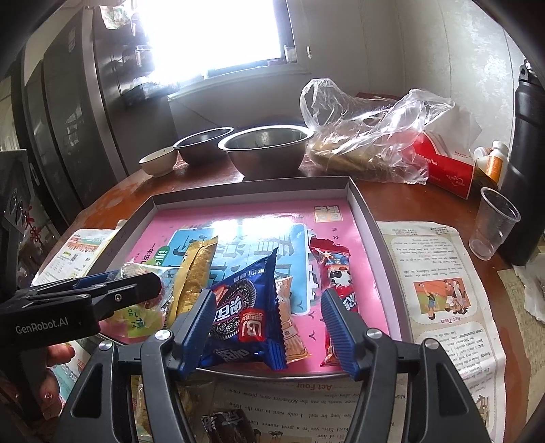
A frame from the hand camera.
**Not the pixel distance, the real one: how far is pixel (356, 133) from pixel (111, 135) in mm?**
roughly 1003 mm

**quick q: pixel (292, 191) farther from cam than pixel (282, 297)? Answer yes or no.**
yes

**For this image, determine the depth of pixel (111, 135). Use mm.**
roughly 667 mm

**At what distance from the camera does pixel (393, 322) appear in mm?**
roughly 120 mm

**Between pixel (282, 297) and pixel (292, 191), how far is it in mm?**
roughly 165 mm

